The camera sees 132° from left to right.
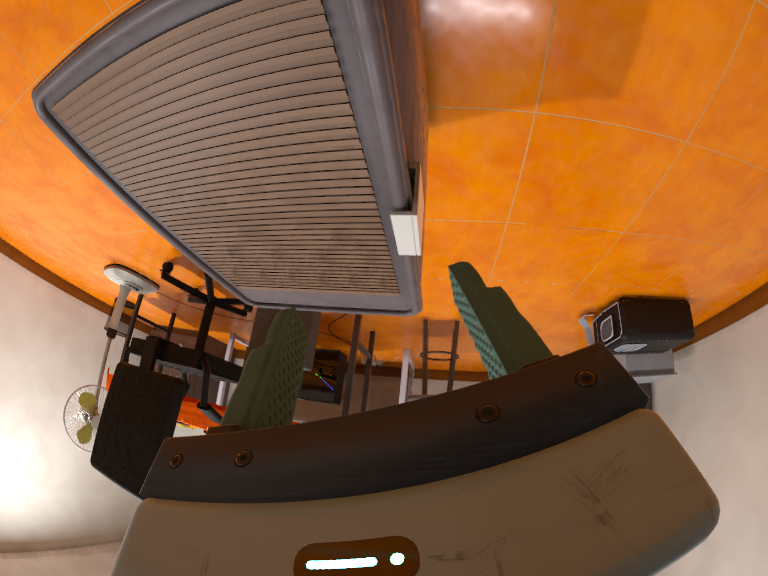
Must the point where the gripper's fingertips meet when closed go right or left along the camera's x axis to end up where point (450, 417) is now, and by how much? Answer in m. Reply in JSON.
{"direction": "right", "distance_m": 0.016}

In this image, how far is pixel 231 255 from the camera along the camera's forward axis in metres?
0.347

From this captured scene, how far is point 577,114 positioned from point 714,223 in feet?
2.217

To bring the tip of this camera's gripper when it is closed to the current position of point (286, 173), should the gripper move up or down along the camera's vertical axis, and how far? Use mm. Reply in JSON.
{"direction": "up", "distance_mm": 89}

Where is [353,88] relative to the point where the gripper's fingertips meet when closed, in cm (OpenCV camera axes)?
(-1.2, -11.3, 0.1)

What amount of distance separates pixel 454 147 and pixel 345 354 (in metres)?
2.374

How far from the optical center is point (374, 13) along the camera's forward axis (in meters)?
0.110

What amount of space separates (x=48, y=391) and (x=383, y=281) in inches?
130.74

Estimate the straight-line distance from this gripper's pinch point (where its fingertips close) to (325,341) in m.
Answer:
2.356

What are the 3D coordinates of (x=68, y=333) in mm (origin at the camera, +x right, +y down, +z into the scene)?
(-2829, 408, 2010)

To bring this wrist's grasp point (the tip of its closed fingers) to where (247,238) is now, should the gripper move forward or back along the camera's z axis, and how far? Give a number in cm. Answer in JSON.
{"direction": "forward", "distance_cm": 15.6}

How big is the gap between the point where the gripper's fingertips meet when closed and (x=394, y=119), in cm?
10.3

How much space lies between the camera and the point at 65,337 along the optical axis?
1973 mm

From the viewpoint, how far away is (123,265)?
4.868ft

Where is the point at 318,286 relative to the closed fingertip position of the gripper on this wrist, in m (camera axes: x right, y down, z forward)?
(-0.077, -0.009, 0.252)

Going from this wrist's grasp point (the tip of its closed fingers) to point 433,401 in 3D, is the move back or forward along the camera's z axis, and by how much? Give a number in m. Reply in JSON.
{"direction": "back", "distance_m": 0.090}

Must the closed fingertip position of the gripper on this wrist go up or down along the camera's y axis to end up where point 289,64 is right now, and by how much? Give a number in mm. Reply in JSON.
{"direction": "up", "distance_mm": 121}

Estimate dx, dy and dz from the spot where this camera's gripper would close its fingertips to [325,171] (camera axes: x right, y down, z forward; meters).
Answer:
(-0.036, -0.086, 0.061)

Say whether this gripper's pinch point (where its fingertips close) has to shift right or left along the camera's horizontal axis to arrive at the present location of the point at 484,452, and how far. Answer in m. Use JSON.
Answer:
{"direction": "right", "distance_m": 0.021}

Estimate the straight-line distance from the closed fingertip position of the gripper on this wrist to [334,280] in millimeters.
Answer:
238
